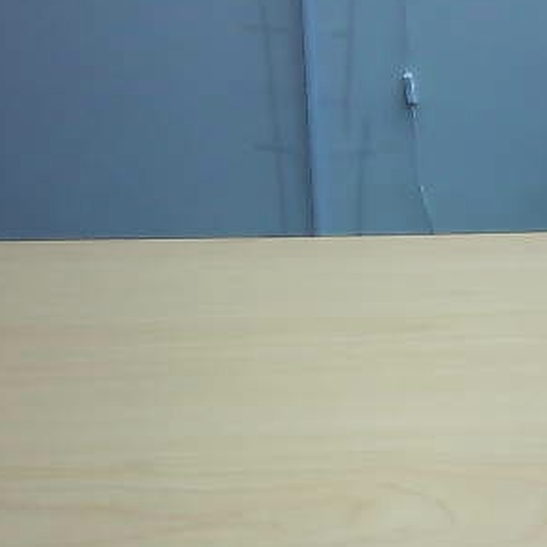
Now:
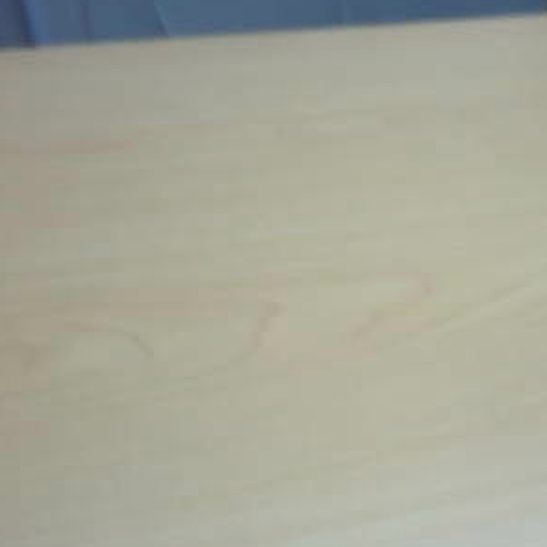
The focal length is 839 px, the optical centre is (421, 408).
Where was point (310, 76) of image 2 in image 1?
out of view
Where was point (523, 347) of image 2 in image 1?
out of view
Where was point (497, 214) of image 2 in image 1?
out of view
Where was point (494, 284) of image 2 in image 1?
out of view
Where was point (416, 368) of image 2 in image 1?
out of view
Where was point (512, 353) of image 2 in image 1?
out of view
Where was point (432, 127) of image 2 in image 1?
out of view
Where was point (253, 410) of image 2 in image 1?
out of view
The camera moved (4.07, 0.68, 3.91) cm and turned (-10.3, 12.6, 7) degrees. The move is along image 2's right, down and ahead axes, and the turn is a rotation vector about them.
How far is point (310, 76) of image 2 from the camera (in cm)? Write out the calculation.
Same point in image 1: out of view, so can't triangulate
Depth ≈ 59.1 cm
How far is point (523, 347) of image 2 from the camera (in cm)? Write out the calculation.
Same point in image 1: out of view, so can't triangulate
Depth ≈ 34.9 cm
